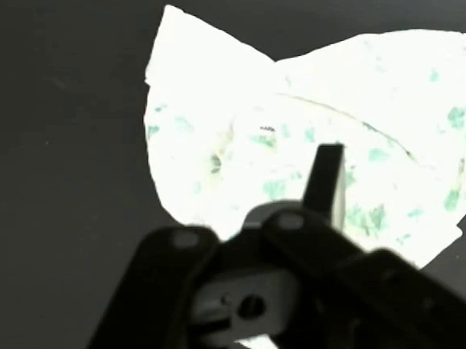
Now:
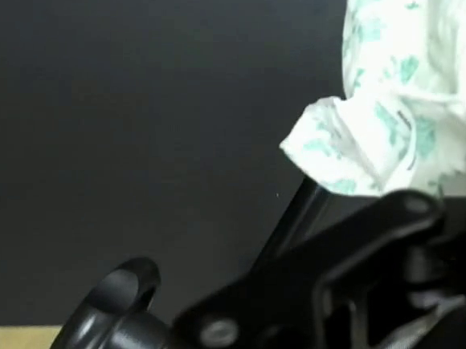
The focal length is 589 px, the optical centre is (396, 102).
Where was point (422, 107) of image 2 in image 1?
moved
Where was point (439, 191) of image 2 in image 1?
moved
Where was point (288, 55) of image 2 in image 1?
hidden
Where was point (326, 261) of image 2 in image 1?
on the gripper
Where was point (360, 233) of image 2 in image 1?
on the gripper
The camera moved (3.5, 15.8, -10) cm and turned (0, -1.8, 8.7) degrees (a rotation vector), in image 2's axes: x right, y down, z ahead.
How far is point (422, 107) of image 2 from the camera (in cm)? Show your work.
In image 1: it moved, so can't triangulate
Estimated depth: about 16.6 cm
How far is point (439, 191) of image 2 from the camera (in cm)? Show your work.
In image 1: it moved, so can't triangulate
Estimated depth: about 16.6 cm
